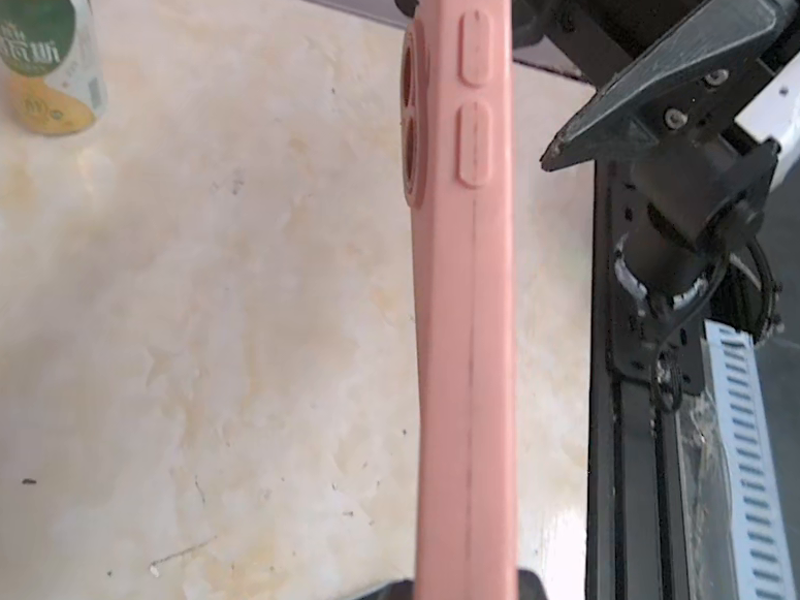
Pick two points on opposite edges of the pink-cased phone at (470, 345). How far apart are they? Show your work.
Actual size ≈ 1.1 cm
Endpoints: (417, 346), (514, 345)
Size in the image = √((514 - 417)² + (346 - 345)²) = 97 px
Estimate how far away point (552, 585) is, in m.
0.401
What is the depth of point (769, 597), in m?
0.418
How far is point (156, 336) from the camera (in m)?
0.449
